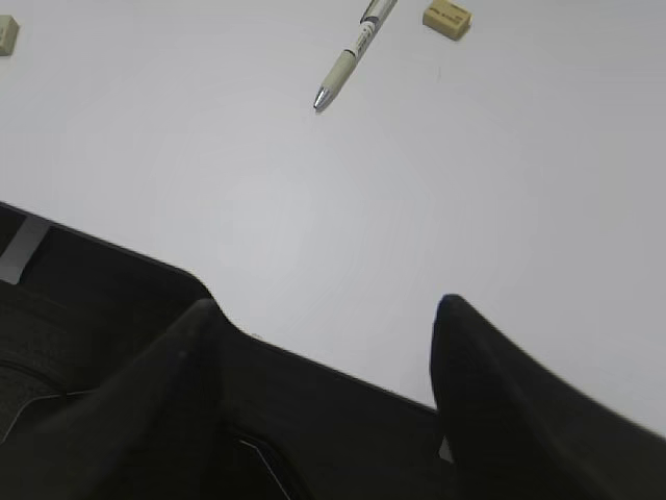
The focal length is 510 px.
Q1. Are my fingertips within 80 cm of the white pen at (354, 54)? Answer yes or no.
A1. yes

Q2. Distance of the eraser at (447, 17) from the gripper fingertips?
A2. Around 0.343 m to the eraser at (447, 17).

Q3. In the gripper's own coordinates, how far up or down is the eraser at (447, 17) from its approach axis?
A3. It's 0.059 m up in the gripper's frame.

